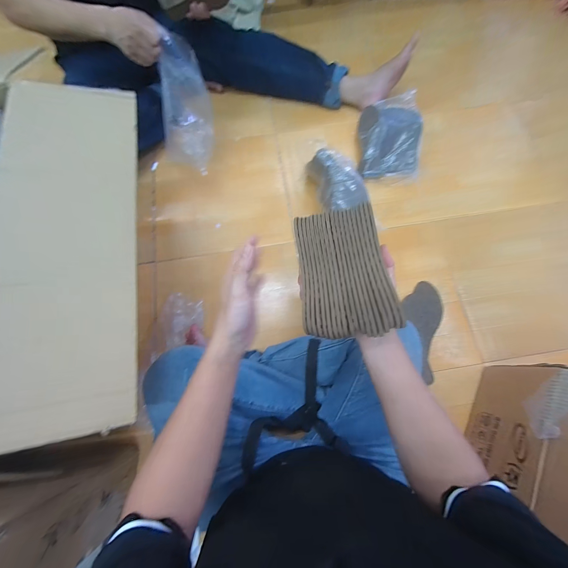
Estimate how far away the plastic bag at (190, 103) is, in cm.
68.3
